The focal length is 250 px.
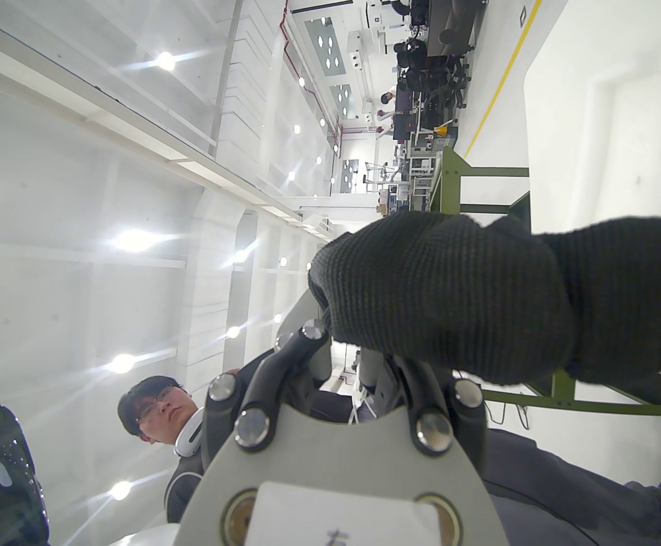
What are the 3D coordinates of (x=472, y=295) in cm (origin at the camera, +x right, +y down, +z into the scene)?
(4.3, 1.1, 8.1)

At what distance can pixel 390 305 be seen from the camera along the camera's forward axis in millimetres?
87

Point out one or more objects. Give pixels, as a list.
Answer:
- cable sleeve [449, 294]

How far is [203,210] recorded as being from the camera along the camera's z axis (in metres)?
4.06

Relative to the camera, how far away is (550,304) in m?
0.08

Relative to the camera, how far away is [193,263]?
3985mm

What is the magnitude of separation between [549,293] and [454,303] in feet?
0.10

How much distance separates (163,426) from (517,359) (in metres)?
1.03

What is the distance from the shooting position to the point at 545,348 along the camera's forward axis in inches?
3.07

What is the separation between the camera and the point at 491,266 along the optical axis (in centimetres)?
8.0

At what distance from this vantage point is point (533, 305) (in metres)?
0.08

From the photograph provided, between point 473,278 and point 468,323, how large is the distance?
1.5cm

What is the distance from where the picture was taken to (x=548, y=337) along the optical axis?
3.06 inches

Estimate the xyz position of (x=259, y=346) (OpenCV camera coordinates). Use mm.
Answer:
(-1883, 1998, 5706)
